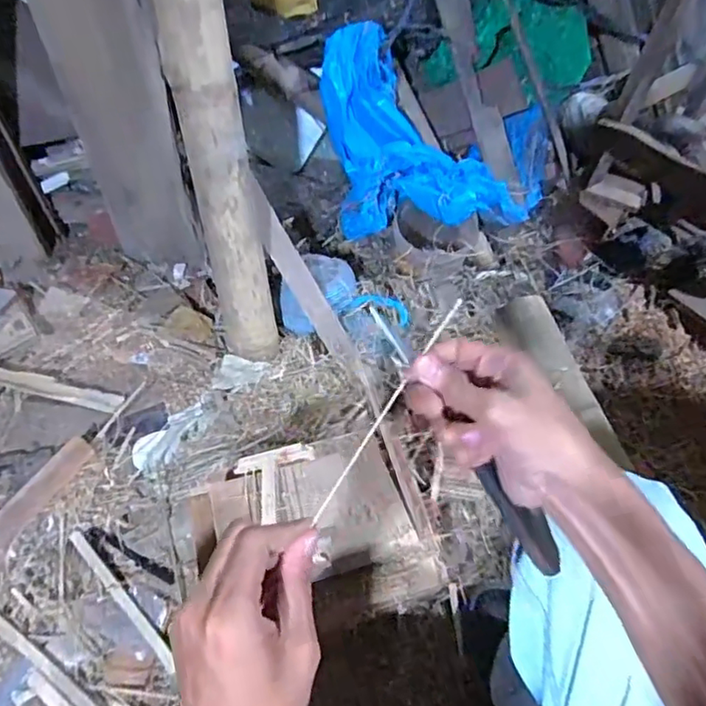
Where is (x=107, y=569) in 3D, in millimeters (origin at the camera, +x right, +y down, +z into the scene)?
(-333, 291, 783)

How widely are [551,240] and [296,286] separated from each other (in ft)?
1.58

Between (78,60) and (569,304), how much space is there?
891 mm

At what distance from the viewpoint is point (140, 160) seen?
949 millimetres

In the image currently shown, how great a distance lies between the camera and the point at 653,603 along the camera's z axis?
0.32 metres

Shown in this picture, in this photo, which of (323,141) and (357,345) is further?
(323,141)

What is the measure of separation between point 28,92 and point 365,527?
970 mm

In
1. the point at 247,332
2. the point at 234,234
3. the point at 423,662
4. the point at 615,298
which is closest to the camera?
the point at 423,662

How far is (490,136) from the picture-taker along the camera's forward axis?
1011 mm

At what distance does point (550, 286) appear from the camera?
3.429 feet

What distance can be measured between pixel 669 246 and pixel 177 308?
0.88m

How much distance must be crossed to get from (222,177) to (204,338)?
32.0cm

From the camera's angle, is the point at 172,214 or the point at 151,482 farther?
the point at 172,214

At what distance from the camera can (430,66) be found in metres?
1.00

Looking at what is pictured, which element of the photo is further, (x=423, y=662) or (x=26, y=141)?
(x=26, y=141)

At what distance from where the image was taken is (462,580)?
732 millimetres

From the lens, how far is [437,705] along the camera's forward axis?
70.0 cm

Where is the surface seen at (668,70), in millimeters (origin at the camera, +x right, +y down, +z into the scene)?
(616, -555, 1141)

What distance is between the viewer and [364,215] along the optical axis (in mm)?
973

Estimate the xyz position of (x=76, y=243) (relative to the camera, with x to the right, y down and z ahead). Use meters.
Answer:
(-0.552, -0.219, 1.127)

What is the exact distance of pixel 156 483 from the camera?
2.791 ft

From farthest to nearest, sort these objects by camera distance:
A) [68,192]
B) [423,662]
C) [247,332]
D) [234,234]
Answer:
[68,192] > [247,332] > [234,234] > [423,662]

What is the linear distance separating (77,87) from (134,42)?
14.0 cm
